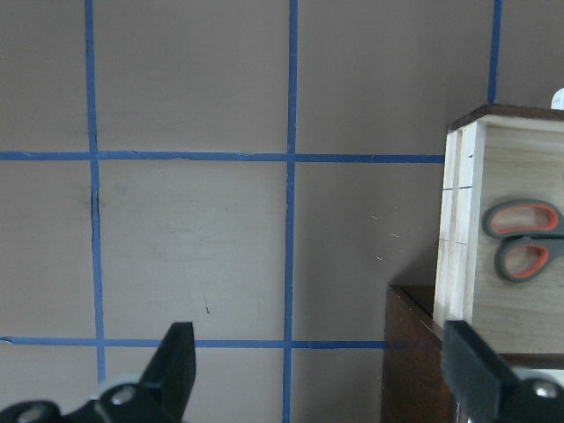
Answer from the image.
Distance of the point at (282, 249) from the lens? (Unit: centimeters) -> ~51.0 cm
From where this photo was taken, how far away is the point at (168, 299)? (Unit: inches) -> ~20.2 in
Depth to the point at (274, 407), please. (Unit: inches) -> ~20.7 in
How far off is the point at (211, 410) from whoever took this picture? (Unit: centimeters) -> ~52.7 cm
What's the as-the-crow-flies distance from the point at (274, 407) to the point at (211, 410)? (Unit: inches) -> ~3.2 in
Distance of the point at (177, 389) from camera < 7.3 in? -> Yep
